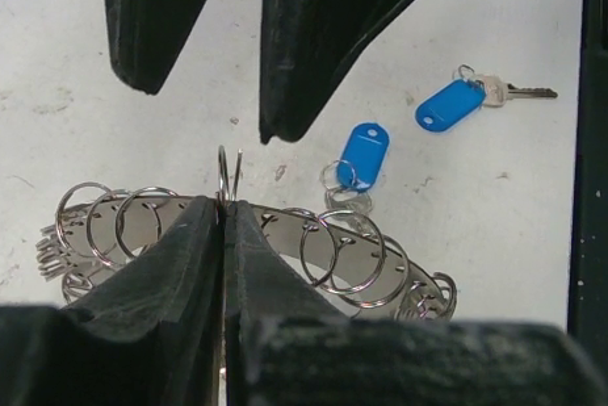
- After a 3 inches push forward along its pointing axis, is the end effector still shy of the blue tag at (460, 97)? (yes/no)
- yes
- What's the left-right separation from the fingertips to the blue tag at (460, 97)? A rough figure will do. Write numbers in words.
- right by five inches
